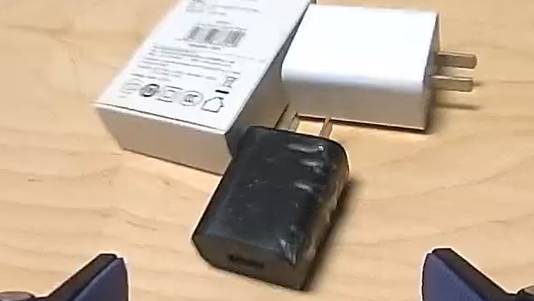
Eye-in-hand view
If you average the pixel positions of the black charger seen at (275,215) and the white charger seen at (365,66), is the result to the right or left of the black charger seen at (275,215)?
right

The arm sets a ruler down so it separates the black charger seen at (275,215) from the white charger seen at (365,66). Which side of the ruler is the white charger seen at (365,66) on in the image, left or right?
right

